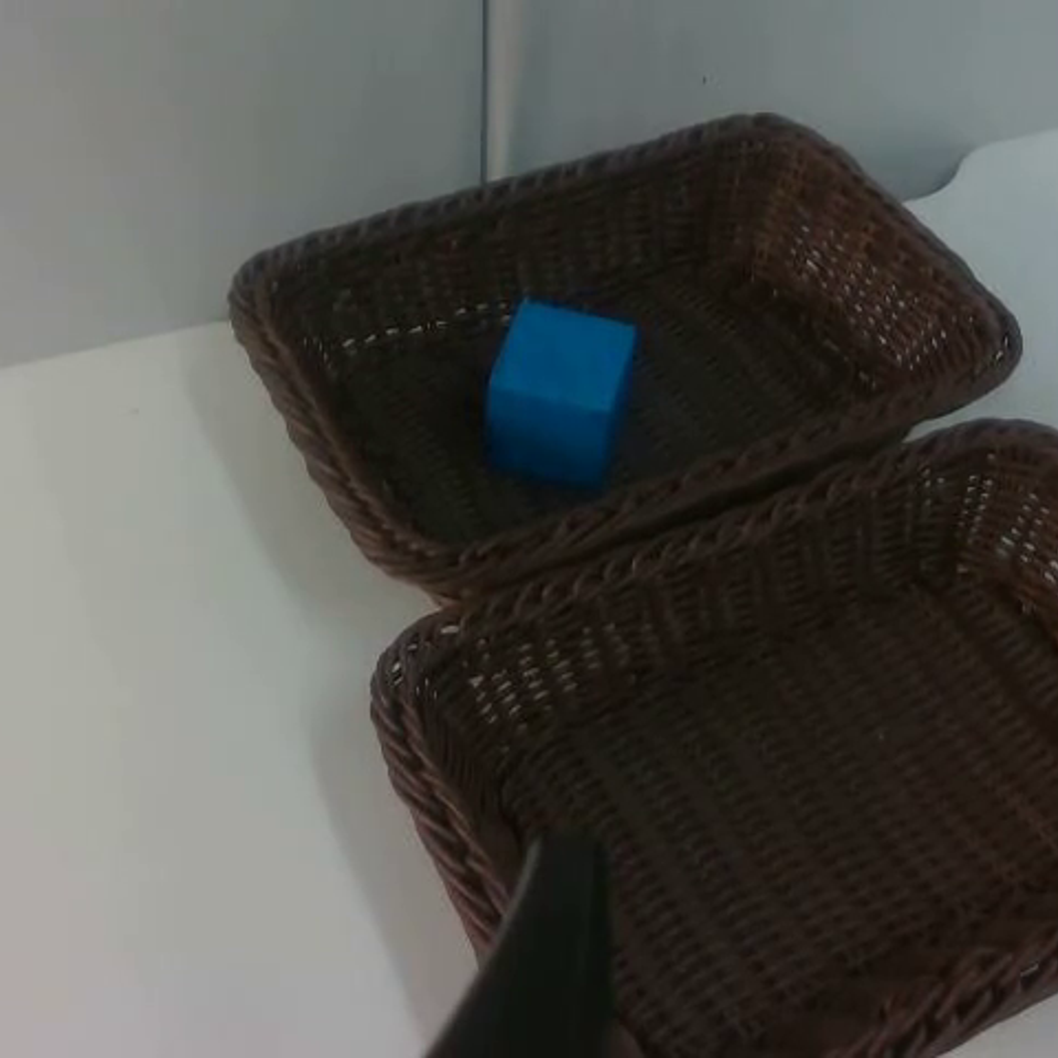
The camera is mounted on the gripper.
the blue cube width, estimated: 5.4 centimeters
